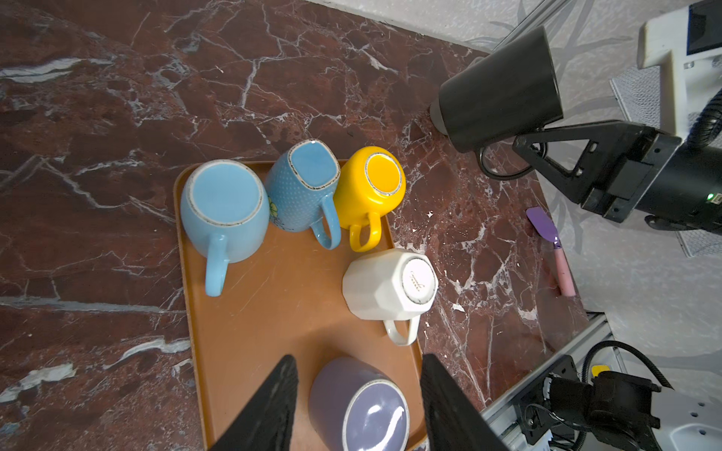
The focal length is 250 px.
Determine the left-right offset of the black mug at 500,99 from the fingertips. (Unit: m)
right 0.135
How do I reposition the tool tip sideways and up or down so it's aimed at the light-blue mug at 224,202 in m?
left 0.111, up 0.008
What's the left-right and up-down distance between where the gripper is pointing and the purple mug at 357,403 in m?
left 0.000, down 0.158
State the distance between the gripper fingertips and the white mug at 389,280. (Unit: m)
0.171
Left or right: where is the orange tray at 279,312 relative to the jaws?
left
In the wrist camera's image, what's the vertical gap between the black mug at 500,99 and the gripper's pointing direction in m?
up 0.080
Tell me how much farther the gripper must advance to line up with the purple mug at 357,403. (Unit: m)
0.080
